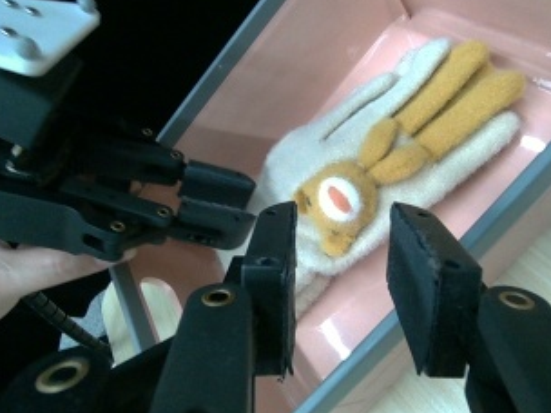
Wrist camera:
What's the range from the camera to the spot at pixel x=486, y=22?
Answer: 0.229 m
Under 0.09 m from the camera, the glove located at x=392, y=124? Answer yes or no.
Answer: No
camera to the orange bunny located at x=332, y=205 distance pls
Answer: 0.198 m
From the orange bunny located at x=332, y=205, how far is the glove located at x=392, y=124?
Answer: 0.057 m
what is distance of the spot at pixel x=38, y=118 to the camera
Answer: 0.164 m
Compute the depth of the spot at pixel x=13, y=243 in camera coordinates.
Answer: 0.191 m
